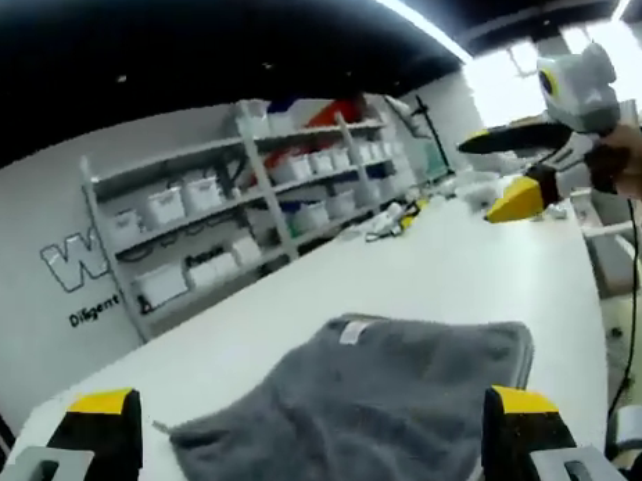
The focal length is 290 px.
Tell which is farther away: the surface at column 114, row 300 or the surface at column 217, row 155. Answer: The surface at column 217, row 155 is the more distant one.
Which is closer: the surface at column 246, row 135, the surface at column 402, row 402? Answer: The surface at column 402, row 402 sits closer.
What is the depth value of the surface at column 146, row 193 in feet? Answer: 8.2 feet or so.
Estimate depth: the surface at column 351, row 110. Answer in feet. Answer: Roughly 16.3 feet.
